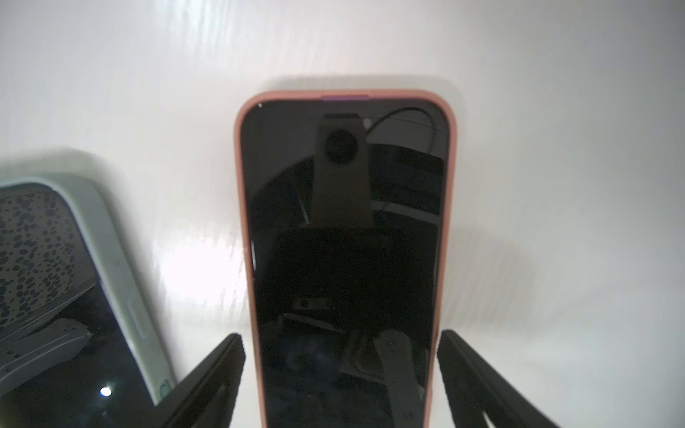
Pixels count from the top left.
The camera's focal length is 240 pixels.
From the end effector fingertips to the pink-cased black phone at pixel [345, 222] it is 47 millimeters.
